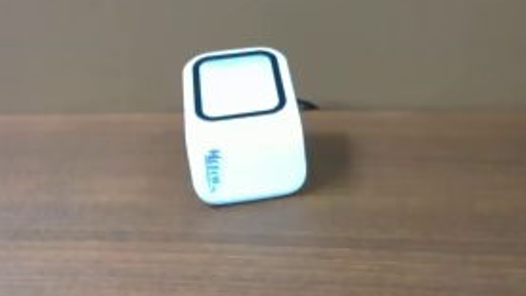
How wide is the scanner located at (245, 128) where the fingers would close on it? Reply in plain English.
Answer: Measured across, the scanner located at (245, 128) comes to 9.0 centimetres.
